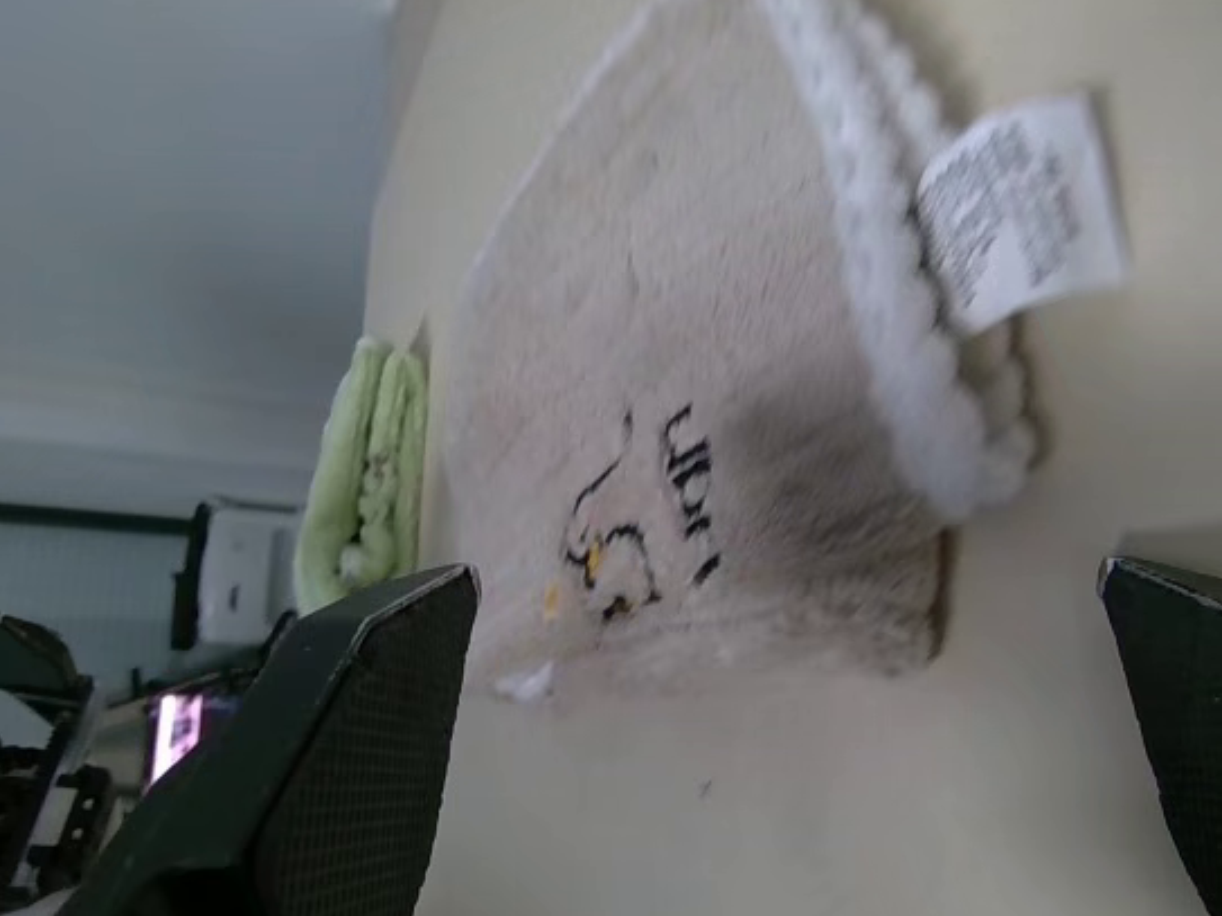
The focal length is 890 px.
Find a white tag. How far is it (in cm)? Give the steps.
Location: (1020, 205)
Endpoints: (935, 238), (1115, 180)
Apparent size = sqrt((1115 - 935)^2 + (238 - 180)^2) = 189 px
Physical size ≈ 2.2 cm
Distance = focal length * physical size / apparent size = 890 * 2.2 / 189 = 10.4 cm
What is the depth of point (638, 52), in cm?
17.5
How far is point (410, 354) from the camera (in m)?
0.468
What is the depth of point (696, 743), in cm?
16.6
